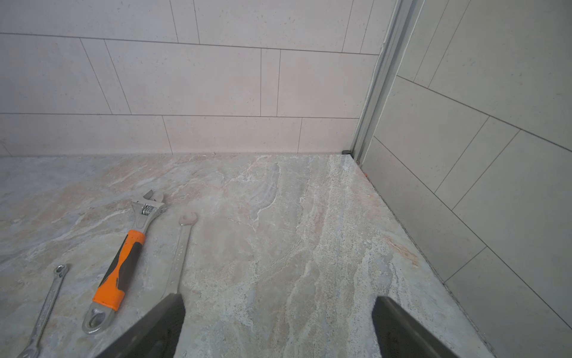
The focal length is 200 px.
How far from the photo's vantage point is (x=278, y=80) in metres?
0.405

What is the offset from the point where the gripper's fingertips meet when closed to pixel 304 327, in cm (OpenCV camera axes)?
(2.6, 9.2, 12.0)

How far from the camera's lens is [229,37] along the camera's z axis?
1.161ft

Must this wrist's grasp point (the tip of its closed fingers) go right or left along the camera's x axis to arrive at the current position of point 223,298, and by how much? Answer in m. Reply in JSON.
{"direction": "left", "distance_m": 0.066}

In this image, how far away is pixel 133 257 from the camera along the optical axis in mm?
255

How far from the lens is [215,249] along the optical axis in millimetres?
280

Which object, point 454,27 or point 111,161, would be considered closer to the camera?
point 454,27

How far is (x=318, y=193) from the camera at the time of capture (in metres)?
0.377

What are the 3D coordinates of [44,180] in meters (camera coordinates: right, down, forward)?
(-0.442, -0.009, 0.376)

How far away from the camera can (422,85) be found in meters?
0.338

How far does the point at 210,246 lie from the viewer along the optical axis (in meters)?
0.283

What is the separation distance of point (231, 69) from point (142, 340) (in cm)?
40.9

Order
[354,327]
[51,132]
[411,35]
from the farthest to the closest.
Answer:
[51,132], [411,35], [354,327]

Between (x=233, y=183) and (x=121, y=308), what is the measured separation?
22.9 centimetres

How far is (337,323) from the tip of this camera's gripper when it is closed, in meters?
0.166

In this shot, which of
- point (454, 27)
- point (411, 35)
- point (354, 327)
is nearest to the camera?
point (354, 327)

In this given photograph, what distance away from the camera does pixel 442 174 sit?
12.15 inches

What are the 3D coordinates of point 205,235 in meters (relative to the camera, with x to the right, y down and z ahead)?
(-0.110, 0.070, 0.297)

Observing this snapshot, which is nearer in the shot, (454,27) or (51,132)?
(454,27)

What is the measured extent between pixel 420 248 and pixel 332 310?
0.707ft

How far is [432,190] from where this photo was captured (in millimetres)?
323

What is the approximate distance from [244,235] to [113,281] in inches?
6.17

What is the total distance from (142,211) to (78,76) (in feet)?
0.900

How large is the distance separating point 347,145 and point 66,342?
1.797ft

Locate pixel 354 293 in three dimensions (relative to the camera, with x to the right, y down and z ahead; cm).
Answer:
(9.1, 12.3, 24.2)

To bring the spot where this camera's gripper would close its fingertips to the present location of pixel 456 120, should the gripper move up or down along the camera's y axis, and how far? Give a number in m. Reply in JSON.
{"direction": "up", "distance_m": 0.136}

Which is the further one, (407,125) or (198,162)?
(198,162)
